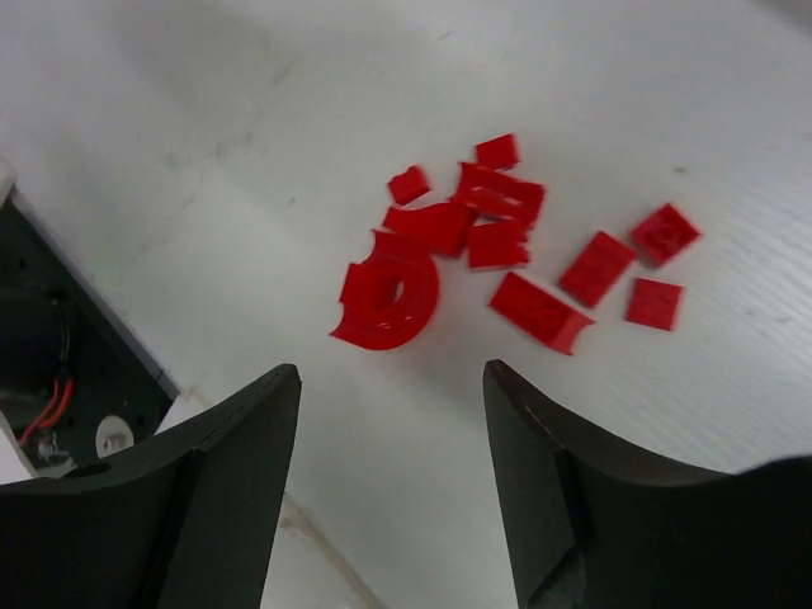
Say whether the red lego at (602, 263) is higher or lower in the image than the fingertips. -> higher
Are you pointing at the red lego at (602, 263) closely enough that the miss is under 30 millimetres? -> nope
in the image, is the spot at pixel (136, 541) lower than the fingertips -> yep
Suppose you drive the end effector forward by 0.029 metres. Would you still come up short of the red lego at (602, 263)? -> yep
